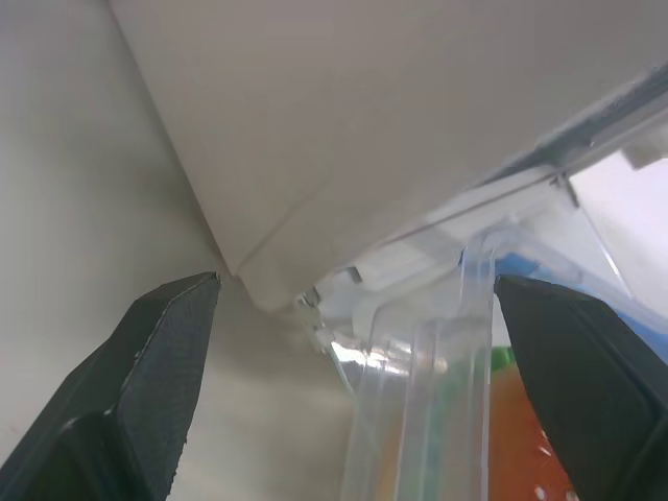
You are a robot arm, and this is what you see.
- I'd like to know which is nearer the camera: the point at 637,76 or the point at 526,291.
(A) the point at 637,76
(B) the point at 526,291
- A
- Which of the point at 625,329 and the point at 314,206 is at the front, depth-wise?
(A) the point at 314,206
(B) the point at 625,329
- B
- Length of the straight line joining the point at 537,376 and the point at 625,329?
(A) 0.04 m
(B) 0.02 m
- B
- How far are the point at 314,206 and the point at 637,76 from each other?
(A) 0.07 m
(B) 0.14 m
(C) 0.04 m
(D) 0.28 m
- A
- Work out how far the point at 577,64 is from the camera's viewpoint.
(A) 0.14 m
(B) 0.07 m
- B
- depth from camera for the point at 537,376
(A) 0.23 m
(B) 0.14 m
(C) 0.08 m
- C
